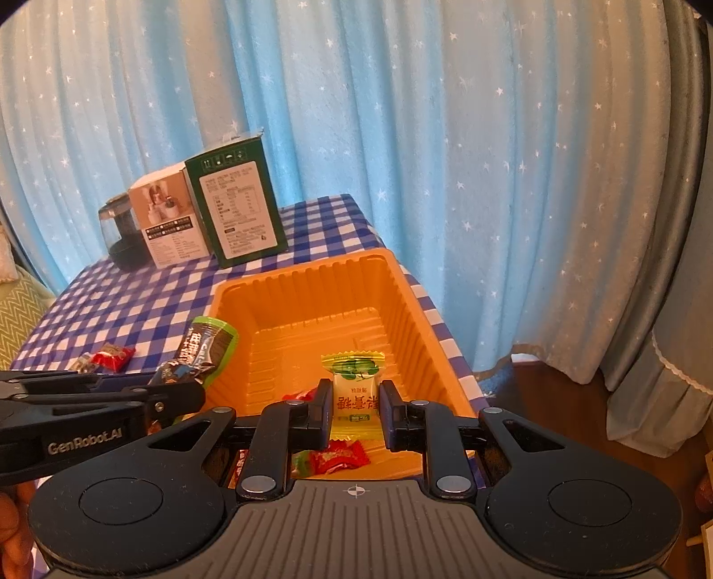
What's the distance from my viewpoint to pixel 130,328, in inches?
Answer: 17.7 inches
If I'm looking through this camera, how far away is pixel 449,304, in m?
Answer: 0.998 meters
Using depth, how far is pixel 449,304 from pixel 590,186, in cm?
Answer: 57.2 centimeters
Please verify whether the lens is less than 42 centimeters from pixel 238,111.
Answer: nope
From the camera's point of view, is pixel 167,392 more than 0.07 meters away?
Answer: yep
